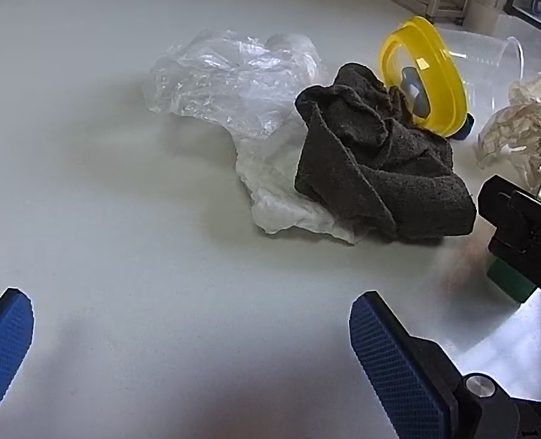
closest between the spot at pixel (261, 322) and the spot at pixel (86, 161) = spot at pixel (261, 322)
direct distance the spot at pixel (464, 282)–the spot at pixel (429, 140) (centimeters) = 7.2
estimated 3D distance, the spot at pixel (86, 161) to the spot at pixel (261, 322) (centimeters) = 11.5
